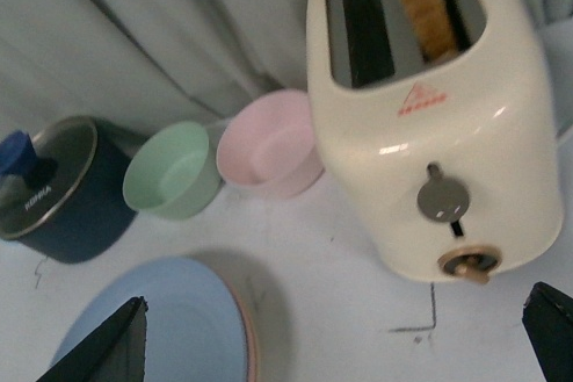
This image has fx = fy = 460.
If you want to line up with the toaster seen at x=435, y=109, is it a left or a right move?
The toaster seen at x=435, y=109? right.

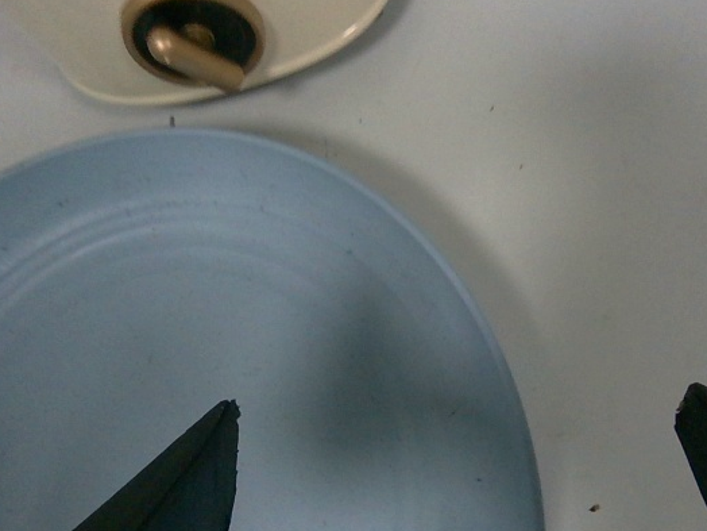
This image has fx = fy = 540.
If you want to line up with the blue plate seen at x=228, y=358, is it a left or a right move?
The blue plate seen at x=228, y=358? left.

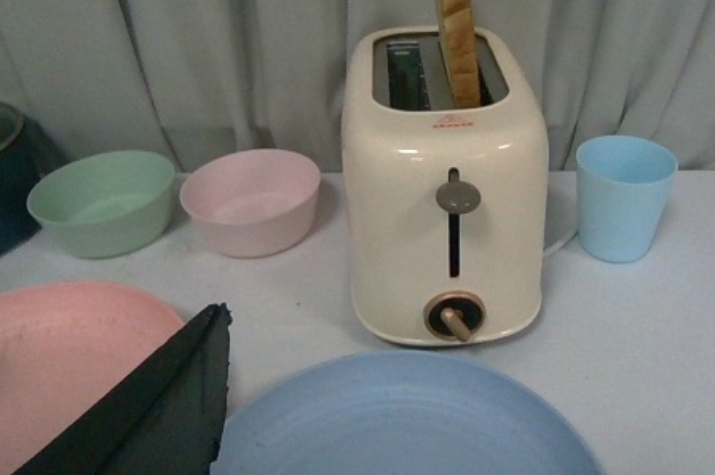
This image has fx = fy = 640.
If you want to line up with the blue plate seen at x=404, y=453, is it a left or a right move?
The blue plate seen at x=404, y=453? left.

